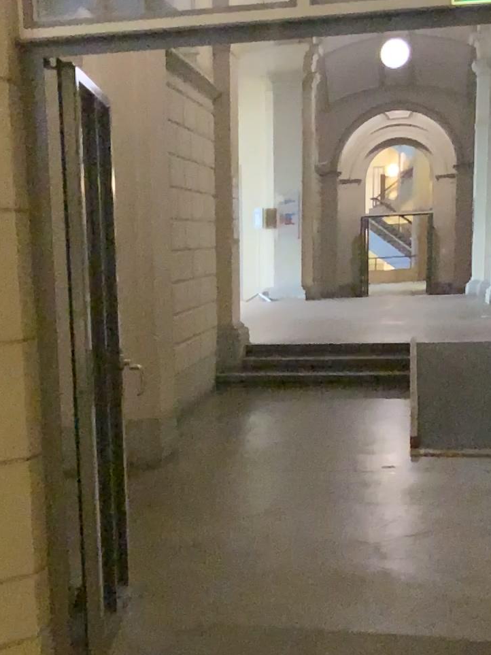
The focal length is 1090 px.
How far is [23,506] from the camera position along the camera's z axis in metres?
3.52

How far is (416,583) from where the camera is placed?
471 centimetres

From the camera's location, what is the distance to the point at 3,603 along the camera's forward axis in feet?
11.4

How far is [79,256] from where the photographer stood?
3.94m

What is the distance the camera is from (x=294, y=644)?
402 centimetres

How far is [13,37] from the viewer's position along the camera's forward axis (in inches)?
137

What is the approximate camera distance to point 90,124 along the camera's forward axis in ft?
13.2
